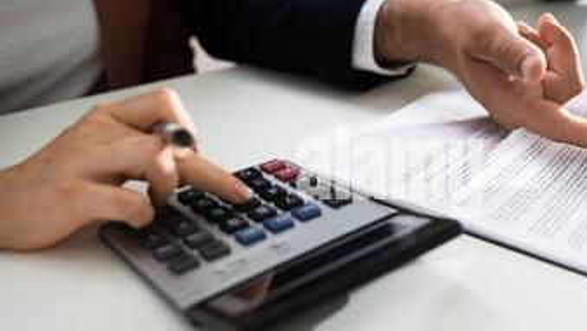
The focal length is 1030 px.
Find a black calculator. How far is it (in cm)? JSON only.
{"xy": [270, 246], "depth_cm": 55.9}
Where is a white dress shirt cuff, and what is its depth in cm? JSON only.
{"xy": [369, 32], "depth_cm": 79.2}
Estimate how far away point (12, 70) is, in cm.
86.3
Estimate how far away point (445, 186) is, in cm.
62.5
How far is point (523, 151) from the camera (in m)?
0.663
